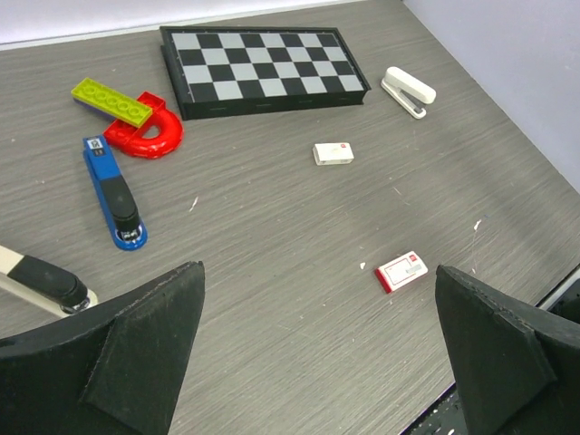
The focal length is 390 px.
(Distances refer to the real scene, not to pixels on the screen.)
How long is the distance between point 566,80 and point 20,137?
0.89 meters

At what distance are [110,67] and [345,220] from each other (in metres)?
0.41

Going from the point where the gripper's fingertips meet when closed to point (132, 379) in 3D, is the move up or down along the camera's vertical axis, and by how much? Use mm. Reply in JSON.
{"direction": "down", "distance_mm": 20}

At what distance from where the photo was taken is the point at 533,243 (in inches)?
24.69

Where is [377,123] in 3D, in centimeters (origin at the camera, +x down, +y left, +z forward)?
(-16.3, -15.3, 67.1)

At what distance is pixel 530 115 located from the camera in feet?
2.53

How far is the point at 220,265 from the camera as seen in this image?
1.610 feet

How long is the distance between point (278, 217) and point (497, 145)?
0.48 meters

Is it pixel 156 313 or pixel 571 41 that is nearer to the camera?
pixel 156 313

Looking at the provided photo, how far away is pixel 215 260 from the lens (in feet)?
1.61

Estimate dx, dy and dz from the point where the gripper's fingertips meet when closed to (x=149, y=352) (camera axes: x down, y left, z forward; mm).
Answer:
(16, 47, -44)

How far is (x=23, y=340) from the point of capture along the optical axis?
3.03 inches

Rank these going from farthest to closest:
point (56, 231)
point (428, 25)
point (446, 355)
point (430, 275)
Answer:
point (428, 25) > point (430, 275) > point (446, 355) > point (56, 231)

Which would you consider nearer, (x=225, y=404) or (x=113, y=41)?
(x=225, y=404)

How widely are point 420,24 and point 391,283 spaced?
64.3 cm

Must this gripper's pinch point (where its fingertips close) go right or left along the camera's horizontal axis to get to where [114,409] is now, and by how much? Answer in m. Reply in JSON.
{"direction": "left", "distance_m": 0.049}

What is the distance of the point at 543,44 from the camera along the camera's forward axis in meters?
0.70

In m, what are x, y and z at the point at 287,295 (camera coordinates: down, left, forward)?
(0.098, 0.002, 0.491)

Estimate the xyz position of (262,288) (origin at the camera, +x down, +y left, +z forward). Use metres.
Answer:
(0.088, 0.033, 0.488)

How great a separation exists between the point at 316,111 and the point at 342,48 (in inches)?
5.77

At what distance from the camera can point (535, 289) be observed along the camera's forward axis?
58.1 cm

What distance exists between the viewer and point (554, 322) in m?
0.08

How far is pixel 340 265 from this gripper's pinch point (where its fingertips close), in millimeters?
385

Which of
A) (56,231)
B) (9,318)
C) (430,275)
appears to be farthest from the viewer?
(430,275)

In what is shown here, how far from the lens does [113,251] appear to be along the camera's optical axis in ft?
1.54

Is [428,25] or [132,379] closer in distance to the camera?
[132,379]

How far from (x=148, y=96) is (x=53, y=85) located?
124 millimetres
